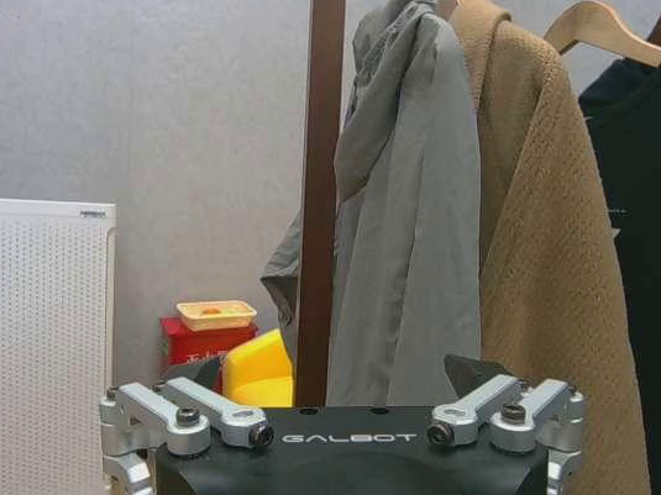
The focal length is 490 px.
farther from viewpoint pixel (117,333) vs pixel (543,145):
pixel (117,333)
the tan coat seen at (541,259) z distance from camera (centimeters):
34.8
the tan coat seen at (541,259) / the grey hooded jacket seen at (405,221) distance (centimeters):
10.1
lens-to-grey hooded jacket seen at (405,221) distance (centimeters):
38.4
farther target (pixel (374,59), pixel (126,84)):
pixel (126,84)
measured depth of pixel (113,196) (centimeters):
178.2
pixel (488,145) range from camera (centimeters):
41.1
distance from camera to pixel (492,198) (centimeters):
40.0
